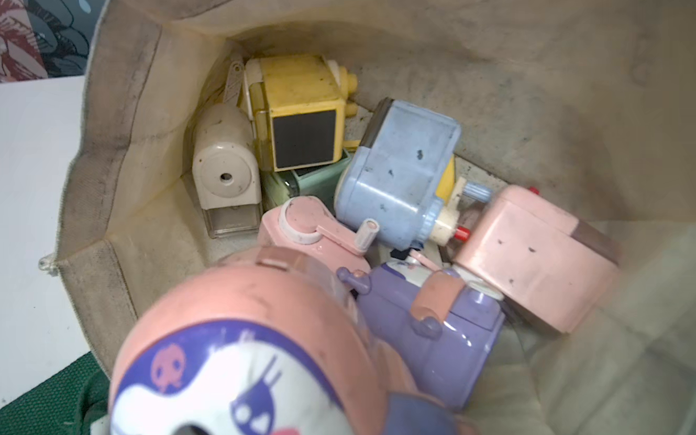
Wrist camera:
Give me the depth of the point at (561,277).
24.9 centimetres from the camera.

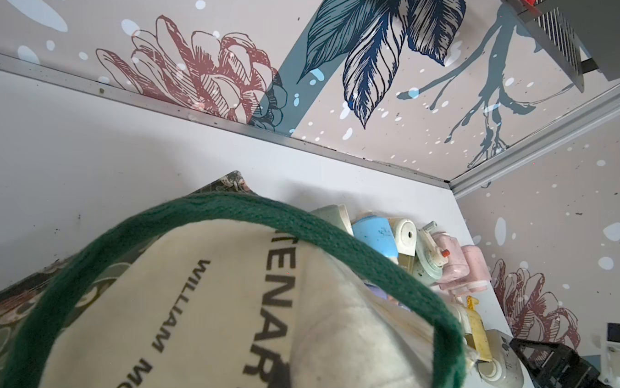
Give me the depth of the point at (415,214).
67.5 centimetres from the camera.

